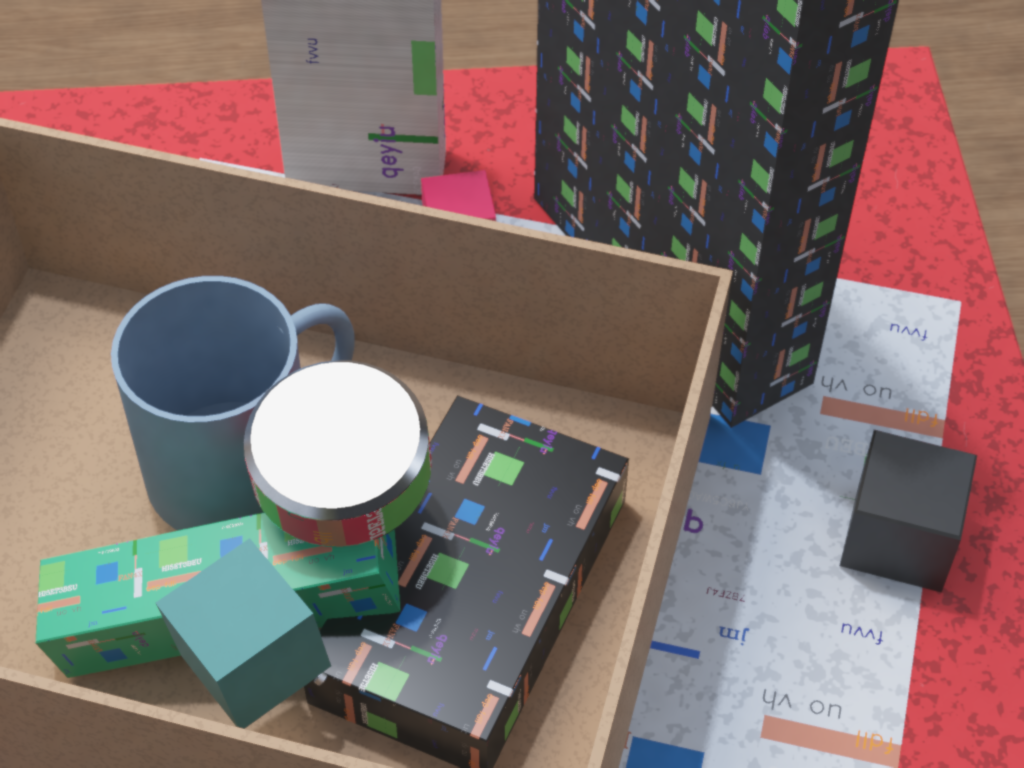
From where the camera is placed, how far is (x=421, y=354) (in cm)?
103.3

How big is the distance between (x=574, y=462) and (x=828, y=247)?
0.165 m

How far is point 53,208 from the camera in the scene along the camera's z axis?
3.340 feet

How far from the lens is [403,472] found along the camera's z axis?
848 millimetres

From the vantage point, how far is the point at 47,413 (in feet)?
3.307

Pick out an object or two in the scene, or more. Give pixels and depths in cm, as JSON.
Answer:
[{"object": "can", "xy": [338, 453], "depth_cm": 85.4}]

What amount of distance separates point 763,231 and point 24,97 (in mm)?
512

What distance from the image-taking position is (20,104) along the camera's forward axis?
45.37 inches

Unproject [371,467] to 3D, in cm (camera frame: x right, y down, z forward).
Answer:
(-6.4, 3.8, 85.0)

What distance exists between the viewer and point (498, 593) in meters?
0.896

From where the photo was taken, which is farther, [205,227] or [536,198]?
[536,198]

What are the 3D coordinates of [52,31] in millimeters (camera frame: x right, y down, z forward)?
(-533, -409, 2177)

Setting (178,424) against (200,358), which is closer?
(178,424)

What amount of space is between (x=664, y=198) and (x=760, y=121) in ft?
0.407

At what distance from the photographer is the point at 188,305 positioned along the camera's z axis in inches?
36.95

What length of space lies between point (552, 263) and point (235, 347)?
17.1 centimetres

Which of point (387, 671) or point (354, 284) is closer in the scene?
point (387, 671)

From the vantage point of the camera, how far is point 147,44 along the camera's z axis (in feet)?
7.103
